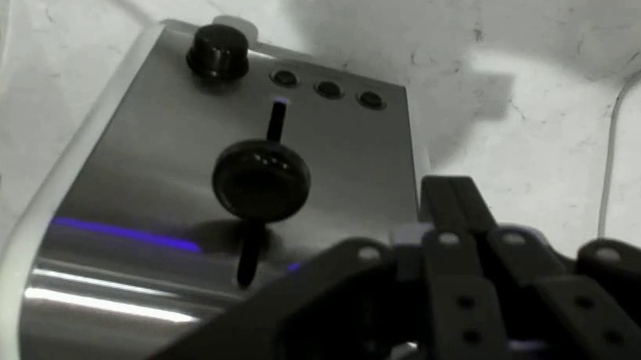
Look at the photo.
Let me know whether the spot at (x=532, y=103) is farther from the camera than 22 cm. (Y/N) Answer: Y
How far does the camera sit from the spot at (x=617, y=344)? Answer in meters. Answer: 0.09 m
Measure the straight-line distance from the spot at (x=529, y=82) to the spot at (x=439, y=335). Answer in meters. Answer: 0.28 m
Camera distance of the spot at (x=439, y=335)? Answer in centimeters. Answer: 9 cm
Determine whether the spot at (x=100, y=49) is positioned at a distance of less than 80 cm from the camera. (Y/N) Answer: Y
